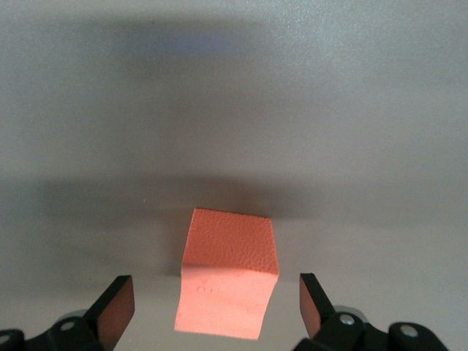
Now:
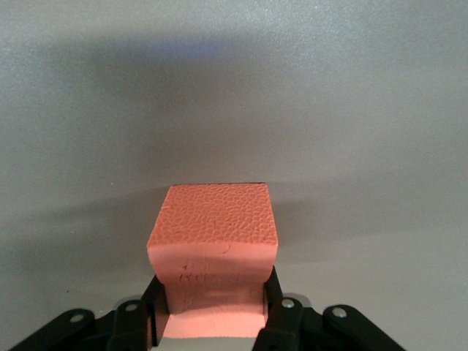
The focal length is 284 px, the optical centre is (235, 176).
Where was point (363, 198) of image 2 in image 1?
[345, 235]
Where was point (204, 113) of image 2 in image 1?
[228, 156]
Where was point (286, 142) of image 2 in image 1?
[290, 185]
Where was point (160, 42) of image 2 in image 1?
[203, 99]
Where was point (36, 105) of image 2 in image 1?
[94, 133]
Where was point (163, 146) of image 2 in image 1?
[191, 176]
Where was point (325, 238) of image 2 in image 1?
[310, 262]
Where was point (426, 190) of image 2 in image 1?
[396, 235]
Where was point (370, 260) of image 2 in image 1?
[344, 283]
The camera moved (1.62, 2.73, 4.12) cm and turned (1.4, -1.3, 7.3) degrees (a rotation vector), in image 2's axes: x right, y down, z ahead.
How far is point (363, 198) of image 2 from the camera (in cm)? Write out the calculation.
Match in image 1: (345, 235)
Lens distortion: small
Corrected for the turn = (345, 235) rotated by (-1.4, 1.3, -7.3) degrees = (360, 228)
Parallax in y = 228 - 198 = 30 px
Pixels from centre = 228 - 176 = 52 px
Depth = (focal length * move down - pixels from centre * move ahead) / parallax = (284 * 2.73 - 52 * 4.12) / 30 = (775.32 - 214.24) / 30 = 561.08 / 30 = 18.7 cm
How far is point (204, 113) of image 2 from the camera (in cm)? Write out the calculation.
Match in image 1: (228, 156)
Lens distortion: small
Corrected for the turn = (228, 156) rotated by (-1.4, 1.3, -7.3) degrees = (232, 164)
Parallax in y = 164 - 113 = 51 px
Pixels from centre = 164 - 176 = -12 px
Depth = (focal length * move down - pixels from centre * move ahead) / parallax = (284 * 2.73 - (-12) * 4.12) / 51 = (775.32 - (-49.44)) / 51 = 824.76 / 51 = 16.2 cm
